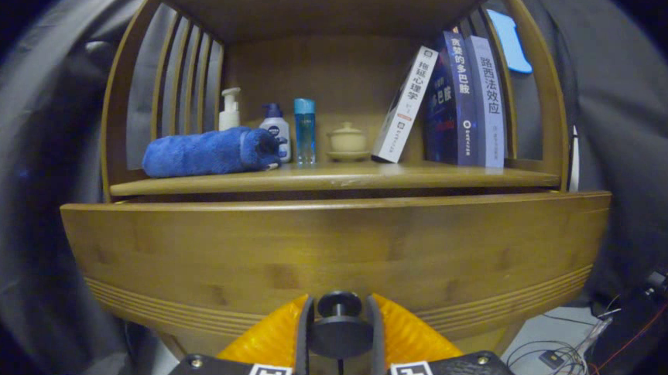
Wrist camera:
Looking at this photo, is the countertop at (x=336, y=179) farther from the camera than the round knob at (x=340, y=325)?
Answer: yes
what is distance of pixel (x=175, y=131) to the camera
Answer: 13.9 in
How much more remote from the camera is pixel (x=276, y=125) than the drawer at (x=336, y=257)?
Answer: 13.3 in
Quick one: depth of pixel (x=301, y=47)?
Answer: 20.7 in
